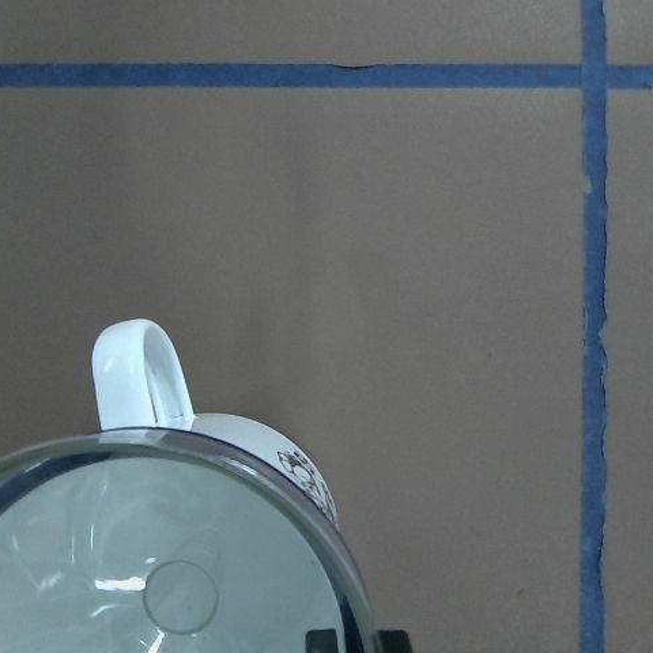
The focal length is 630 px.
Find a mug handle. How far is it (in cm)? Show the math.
Location: (142, 391)
Edges: (132, 319), (148, 426)
Size in the image = √((148 − 132)² + (426 − 319)²) = 108 px
Physical size ≈ 3.2 cm
Depth = focal length × physical size / size in the image = 630 × 3.2 / 108 = 18.7 cm
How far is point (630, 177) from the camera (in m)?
0.25
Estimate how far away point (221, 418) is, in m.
0.24
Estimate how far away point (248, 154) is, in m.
0.25
